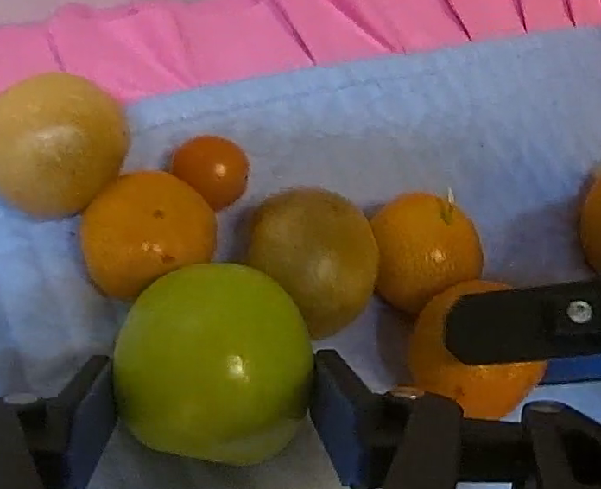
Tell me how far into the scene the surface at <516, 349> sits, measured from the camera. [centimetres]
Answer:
approx. 14.8 centimetres
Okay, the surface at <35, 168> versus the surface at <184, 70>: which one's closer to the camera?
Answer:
the surface at <35, 168>
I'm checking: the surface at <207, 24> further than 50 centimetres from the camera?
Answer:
no
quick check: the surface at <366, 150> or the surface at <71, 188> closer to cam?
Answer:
the surface at <71, 188>
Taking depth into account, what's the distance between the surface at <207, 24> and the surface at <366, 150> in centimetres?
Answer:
approx. 8.2 centimetres
